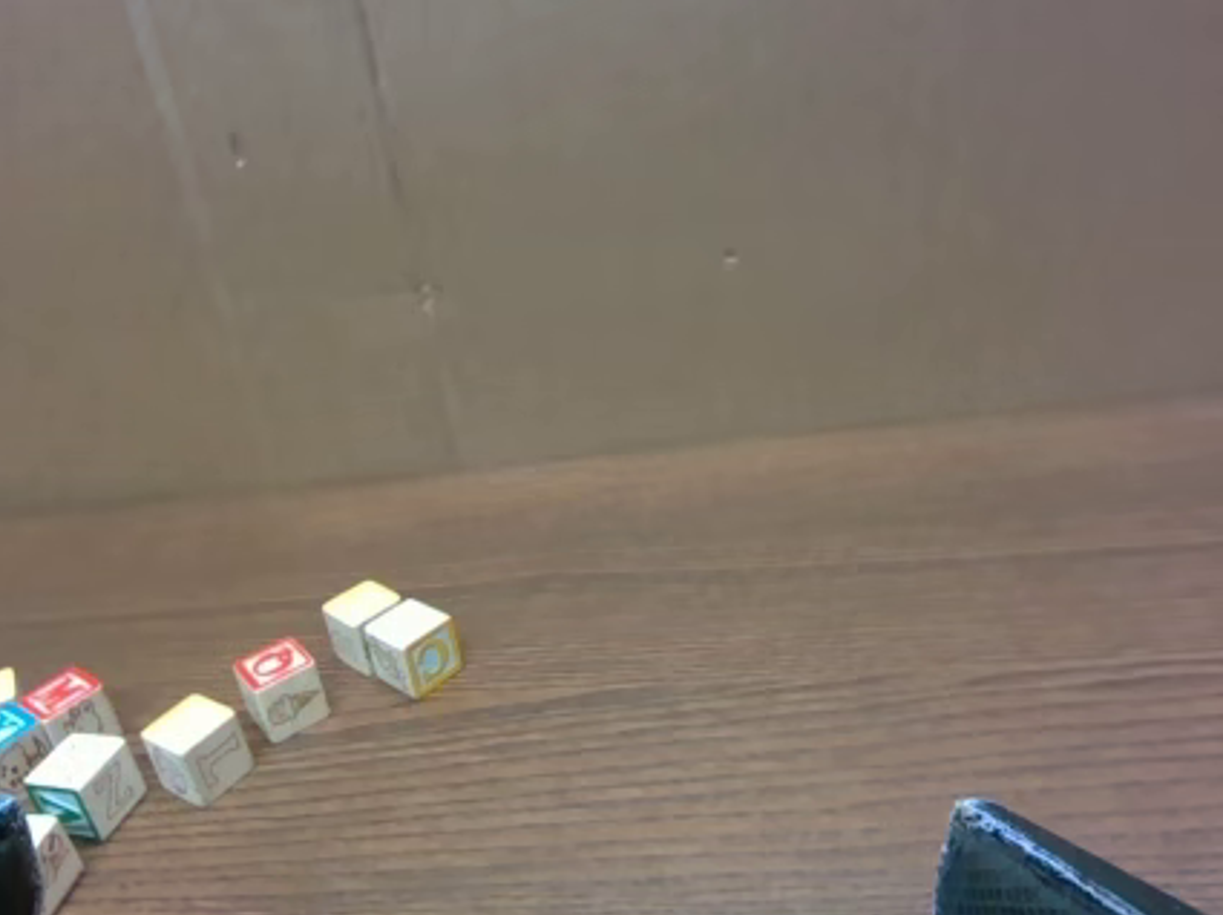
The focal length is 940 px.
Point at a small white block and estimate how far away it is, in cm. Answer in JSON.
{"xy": [280, 686], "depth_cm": 40.9}
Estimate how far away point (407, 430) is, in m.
0.65
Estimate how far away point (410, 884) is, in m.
0.33
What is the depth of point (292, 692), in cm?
41.2
